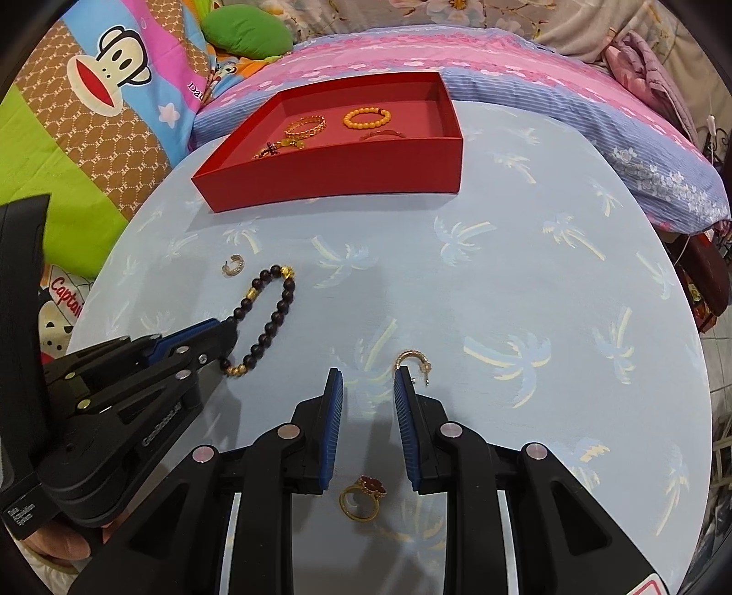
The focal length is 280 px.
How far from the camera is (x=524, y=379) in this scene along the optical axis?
13.1 centimetres

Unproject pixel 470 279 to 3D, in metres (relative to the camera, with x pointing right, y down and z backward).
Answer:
(0.063, -0.017, -0.166)

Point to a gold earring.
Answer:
(412,362)

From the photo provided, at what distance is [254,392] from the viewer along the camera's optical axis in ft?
0.500

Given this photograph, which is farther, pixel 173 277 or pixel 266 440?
pixel 173 277

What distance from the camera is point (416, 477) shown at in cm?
6.6

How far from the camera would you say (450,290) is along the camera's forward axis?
165 mm

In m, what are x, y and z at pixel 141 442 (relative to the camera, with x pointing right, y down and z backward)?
(-0.077, 0.046, -0.065)

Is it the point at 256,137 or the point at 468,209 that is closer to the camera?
the point at 468,209

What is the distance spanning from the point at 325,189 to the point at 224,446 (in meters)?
0.203

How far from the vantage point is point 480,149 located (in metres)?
0.237

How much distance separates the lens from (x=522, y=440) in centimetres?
11.6

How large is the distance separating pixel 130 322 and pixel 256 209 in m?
0.166

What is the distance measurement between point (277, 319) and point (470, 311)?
0.379ft

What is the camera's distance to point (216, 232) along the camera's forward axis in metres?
0.235

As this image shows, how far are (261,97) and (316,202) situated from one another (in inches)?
14.02

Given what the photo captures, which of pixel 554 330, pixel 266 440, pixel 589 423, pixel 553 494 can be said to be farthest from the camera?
pixel 554 330

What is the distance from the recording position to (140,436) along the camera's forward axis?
0.214 ft
